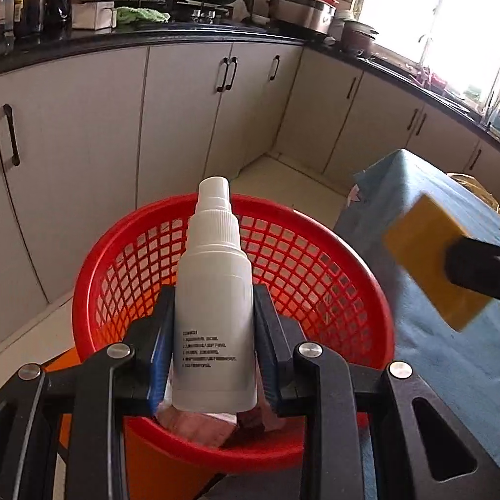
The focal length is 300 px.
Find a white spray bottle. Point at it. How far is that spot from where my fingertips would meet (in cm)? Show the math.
Where the fingertips would meet: at (214, 293), depth ≈ 13.1 cm
White spray bottle: at (215, 332), depth ≈ 9.3 cm
Forward = object depth − fingertip depth = 9.3 − 13.1 = -3.8 cm
Right of the fingertips ≈ 0.0 cm
Down from the fingertips ≈ 0.4 cm
Straight-line distance = √(forward² + right² + down²) = √((-3.8)² + 0.0² + 0.4²) = 3.8 cm
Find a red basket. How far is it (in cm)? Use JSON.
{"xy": [318, 281], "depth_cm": 24.0}
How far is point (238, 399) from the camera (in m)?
0.09
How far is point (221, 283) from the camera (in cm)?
10.2
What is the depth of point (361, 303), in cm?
20.2
